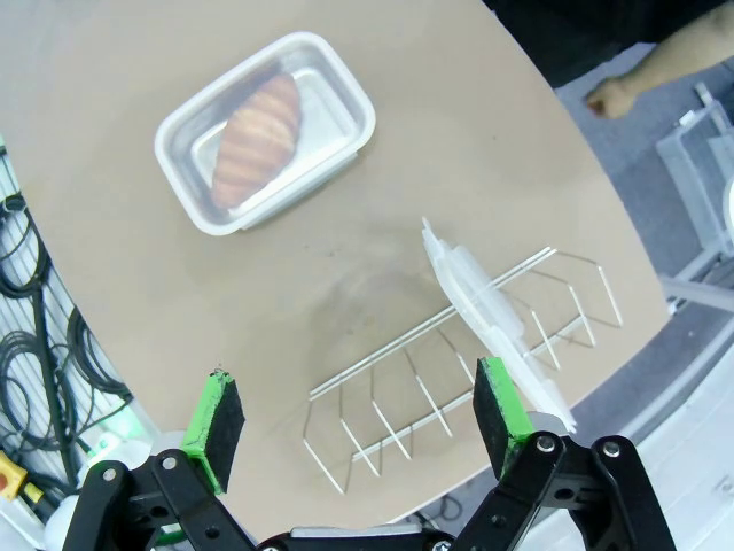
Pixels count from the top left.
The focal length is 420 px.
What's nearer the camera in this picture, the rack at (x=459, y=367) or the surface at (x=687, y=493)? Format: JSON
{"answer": "rack at (x=459, y=367)"}
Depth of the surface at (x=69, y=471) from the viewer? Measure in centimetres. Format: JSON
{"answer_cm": 55.9}
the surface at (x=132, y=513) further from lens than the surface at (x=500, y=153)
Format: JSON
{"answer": false}
